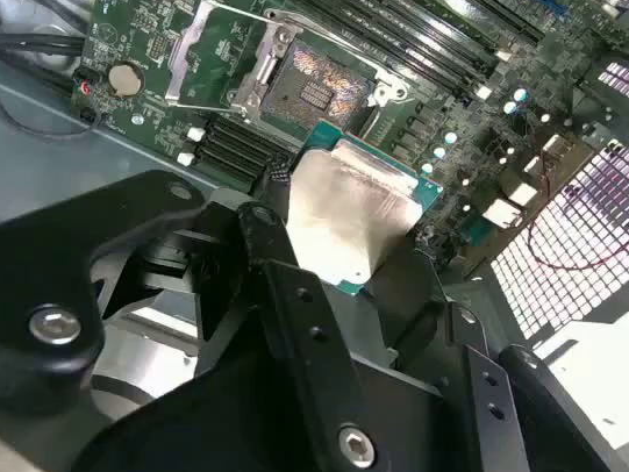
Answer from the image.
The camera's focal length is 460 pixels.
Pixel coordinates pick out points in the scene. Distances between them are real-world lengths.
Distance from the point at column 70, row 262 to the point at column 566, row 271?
270 millimeters.
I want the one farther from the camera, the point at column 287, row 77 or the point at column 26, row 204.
The point at column 287, row 77.
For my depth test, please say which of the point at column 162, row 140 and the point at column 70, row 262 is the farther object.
The point at column 162, row 140.
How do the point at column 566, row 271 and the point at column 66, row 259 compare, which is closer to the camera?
The point at column 66, row 259.
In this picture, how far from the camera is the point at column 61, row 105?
310 millimeters.
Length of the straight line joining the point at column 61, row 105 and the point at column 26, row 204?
111 millimeters.
